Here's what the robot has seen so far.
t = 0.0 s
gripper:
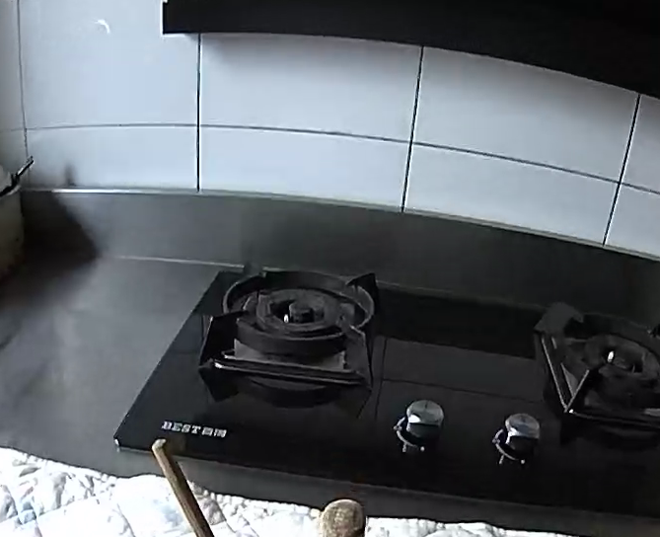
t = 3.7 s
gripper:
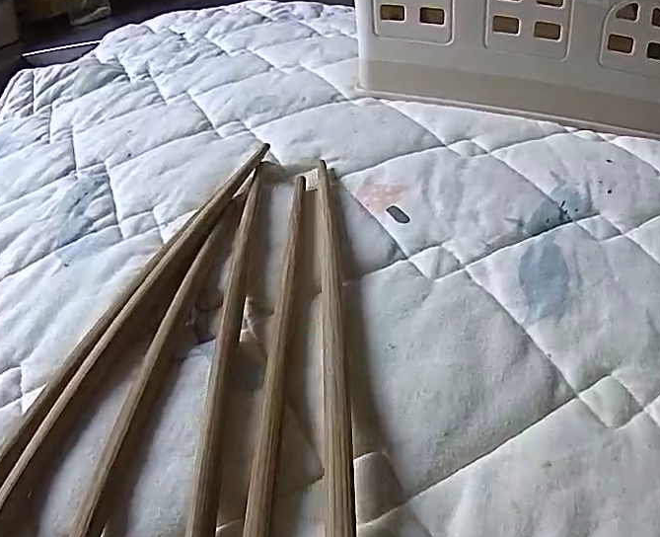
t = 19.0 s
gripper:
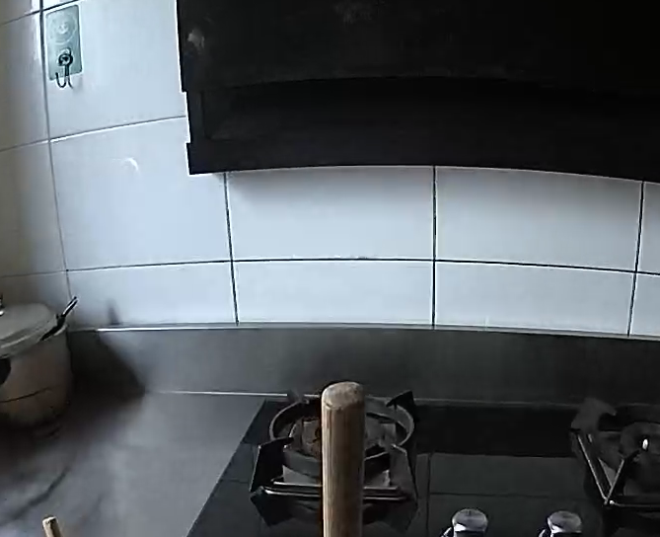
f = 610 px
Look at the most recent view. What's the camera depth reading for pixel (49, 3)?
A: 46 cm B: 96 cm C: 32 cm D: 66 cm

B: 96 cm

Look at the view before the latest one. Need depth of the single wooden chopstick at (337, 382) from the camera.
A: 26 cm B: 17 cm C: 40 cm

B: 17 cm

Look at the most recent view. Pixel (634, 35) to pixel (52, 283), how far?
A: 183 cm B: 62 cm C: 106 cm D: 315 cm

C: 106 cm

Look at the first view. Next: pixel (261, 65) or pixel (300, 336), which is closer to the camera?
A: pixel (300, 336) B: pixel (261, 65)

A: pixel (300, 336)

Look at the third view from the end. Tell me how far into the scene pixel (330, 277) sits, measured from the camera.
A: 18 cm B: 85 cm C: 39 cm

B: 85 cm

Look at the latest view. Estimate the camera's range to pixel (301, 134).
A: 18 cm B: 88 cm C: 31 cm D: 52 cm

B: 88 cm

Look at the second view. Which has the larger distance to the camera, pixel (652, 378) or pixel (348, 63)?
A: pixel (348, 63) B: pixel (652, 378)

A: pixel (348, 63)

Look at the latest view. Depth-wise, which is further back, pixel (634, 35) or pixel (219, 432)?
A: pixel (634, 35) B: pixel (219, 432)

B: pixel (219, 432)

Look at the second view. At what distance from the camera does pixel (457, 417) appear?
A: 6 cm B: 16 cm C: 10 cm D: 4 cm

B: 16 cm

